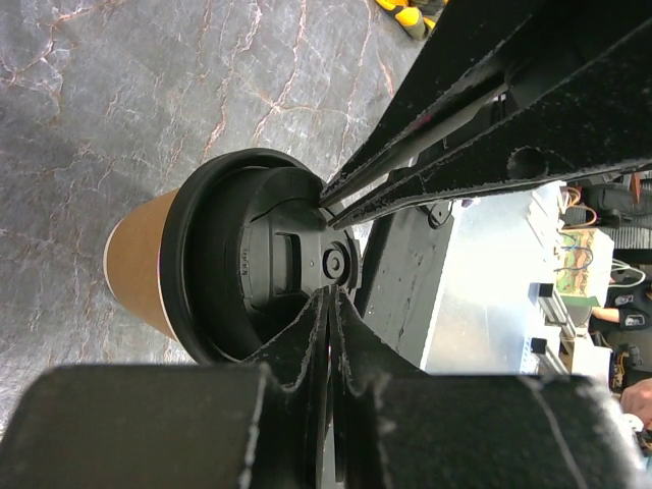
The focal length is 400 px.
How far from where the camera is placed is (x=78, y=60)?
0.186 meters

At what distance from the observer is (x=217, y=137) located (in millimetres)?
243

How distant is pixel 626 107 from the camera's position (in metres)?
0.068

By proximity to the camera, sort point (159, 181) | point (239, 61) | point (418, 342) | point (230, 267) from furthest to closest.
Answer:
point (418, 342) → point (239, 61) → point (159, 181) → point (230, 267)

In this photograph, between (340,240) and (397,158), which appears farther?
(340,240)

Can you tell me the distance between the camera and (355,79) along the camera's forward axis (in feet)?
1.135

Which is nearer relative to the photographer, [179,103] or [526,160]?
[526,160]

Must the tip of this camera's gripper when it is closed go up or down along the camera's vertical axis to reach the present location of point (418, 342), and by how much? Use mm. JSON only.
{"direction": "down", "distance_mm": 83}

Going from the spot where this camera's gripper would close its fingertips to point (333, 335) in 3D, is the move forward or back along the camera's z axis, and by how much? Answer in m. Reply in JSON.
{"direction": "back", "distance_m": 0.050}

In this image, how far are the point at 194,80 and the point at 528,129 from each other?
20.3cm

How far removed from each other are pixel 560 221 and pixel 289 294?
976 mm

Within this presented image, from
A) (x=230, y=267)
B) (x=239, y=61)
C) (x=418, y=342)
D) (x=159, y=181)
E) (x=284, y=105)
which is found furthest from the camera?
(x=418, y=342)

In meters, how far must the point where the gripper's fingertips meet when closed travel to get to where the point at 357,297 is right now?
0.208

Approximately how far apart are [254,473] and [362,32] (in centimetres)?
38.4

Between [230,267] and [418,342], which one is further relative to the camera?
[418,342]

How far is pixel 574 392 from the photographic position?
0.033 meters

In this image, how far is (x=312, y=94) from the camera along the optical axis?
30.5 cm

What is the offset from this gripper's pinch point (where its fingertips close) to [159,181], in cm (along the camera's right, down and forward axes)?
(-9.2, -5.3, 6.6)

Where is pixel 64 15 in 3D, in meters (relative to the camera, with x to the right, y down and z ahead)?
(-0.123, -0.106, 0.182)

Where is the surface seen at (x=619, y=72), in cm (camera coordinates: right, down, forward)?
(4.9, -3.0, 6.7)

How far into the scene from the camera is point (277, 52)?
0.279 meters

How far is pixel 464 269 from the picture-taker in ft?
1.684

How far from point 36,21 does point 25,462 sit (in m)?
0.213

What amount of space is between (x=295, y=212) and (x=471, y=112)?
66 mm

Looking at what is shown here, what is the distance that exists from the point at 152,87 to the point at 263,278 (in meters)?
0.146

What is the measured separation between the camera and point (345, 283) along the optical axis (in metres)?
0.164

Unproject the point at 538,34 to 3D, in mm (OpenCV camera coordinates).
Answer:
(47, -48, 90)
